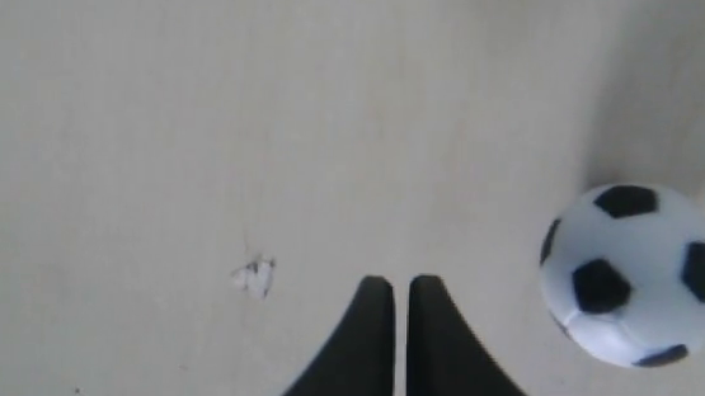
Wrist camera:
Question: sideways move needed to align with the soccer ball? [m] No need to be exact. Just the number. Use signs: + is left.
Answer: -0.04

